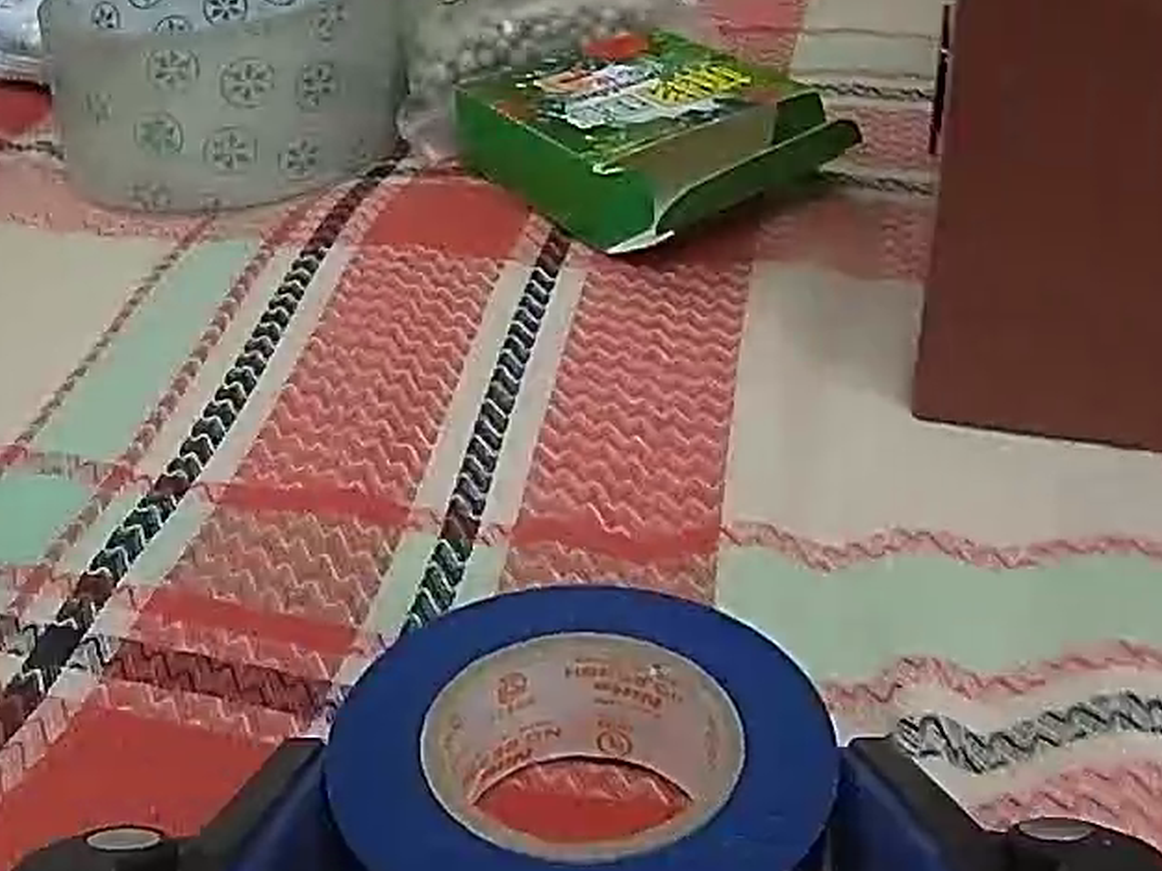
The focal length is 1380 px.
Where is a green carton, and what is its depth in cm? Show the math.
Pixel: (642, 136)
Edges: (500, 183), (809, 87)
Size in the image = sqrt((809 - 500)^2 + (183 - 87)^2) = 324 px
True size ≈ 7.0 cm
Depth = focal length * true size / size in the image = 1380 * 7.0 / 324 = 29.8 cm
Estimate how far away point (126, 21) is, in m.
0.313
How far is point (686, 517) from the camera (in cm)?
20.7
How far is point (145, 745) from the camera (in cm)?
16.9
